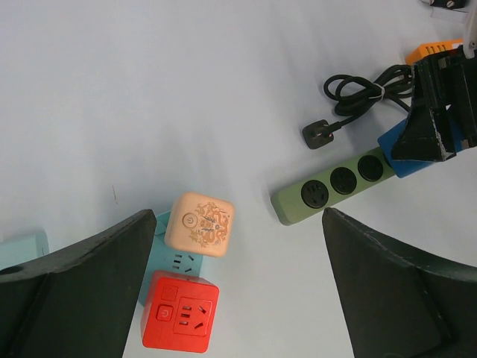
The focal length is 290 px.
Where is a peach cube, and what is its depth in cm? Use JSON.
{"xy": [200, 224], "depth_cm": 27.9}
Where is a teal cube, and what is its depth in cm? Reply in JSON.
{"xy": [168, 257], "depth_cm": 31.6}
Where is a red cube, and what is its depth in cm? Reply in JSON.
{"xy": [182, 313], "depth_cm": 25.9}
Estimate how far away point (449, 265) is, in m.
0.08
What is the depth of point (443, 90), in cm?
26.9
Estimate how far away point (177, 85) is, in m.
0.40
